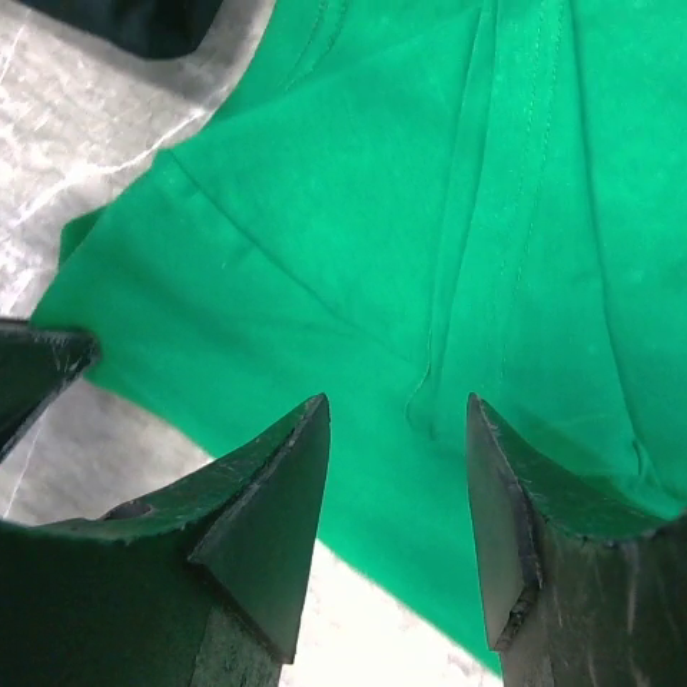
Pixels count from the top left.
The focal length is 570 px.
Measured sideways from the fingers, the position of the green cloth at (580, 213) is 6 centimetres right.
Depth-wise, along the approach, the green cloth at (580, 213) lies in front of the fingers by 8 centimetres.
